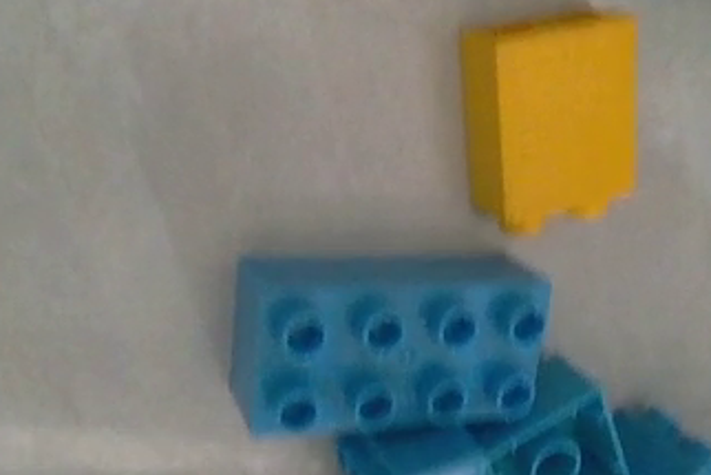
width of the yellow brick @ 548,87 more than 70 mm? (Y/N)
N
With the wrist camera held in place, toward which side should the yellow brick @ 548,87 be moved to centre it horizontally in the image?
left
